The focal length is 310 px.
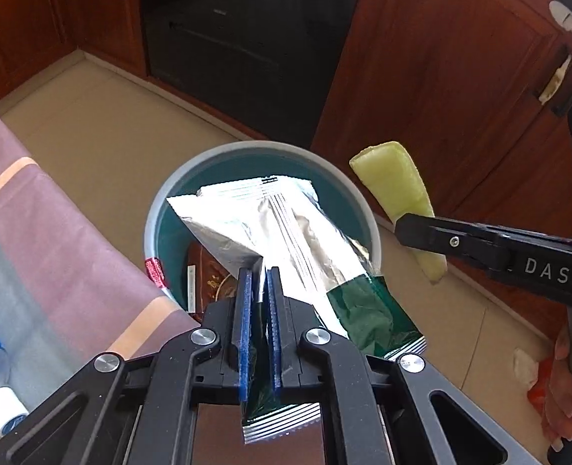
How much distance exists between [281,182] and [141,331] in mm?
131

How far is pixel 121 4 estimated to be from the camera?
625 millimetres

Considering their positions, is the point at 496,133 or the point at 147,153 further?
the point at 147,153

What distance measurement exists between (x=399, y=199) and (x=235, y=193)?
0.093 m

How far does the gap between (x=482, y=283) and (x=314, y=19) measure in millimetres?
783

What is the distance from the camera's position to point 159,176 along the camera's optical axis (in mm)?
800

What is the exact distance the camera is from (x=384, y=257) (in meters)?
0.815

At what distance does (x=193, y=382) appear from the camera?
0.212ft

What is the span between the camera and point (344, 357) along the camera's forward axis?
7.2 centimetres

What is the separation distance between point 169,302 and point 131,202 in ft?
2.148

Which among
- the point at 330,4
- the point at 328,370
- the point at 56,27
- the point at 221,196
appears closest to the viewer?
the point at 328,370

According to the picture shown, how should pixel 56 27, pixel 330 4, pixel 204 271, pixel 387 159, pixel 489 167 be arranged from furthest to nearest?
1. pixel 56 27
2. pixel 489 167
3. pixel 330 4
4. pixel 204 271
5. pixel 387 159

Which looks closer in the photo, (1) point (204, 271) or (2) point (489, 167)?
(1) point (204, 271)

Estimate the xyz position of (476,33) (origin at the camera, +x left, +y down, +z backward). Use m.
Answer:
(-0.309, -0.293, -0.333)

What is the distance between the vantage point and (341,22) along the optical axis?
0.441 m

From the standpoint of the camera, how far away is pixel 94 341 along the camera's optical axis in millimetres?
167

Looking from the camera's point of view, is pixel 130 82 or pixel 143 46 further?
pixel 130 82

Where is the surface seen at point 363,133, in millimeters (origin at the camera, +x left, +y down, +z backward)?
(-167, -206, -613)

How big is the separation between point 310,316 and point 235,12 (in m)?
0.660

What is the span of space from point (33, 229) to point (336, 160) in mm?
643

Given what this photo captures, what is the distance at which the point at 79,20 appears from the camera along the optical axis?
0.762 metres

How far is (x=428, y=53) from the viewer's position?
16.04 inches

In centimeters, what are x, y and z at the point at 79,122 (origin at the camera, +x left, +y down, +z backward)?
(71.2, -36.9, -83.2)
